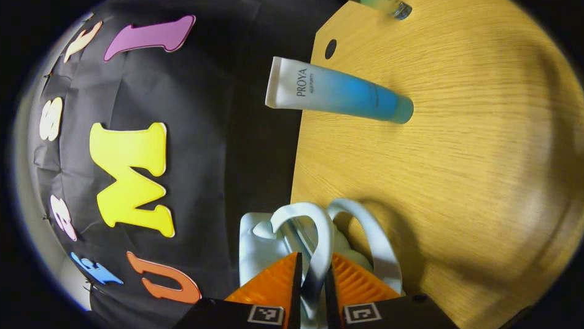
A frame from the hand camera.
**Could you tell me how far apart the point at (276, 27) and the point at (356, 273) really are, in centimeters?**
The direct distance between the point at (276, 27) and the point at (356, 273) works out to 59.9 centimeters.

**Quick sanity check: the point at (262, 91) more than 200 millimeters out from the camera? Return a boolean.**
true

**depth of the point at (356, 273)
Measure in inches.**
In camera coordinates, the point at (356, 273) has a depth of 3.7 inches.

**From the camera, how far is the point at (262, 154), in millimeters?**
The estimated depth of the point at (262, 154) from the camera is 470 millimeters.

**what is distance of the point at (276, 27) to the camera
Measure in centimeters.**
From where the picture was taken, the point at (276, 27) is about 41.0 centimeters away.

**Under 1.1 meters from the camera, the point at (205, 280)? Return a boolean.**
true

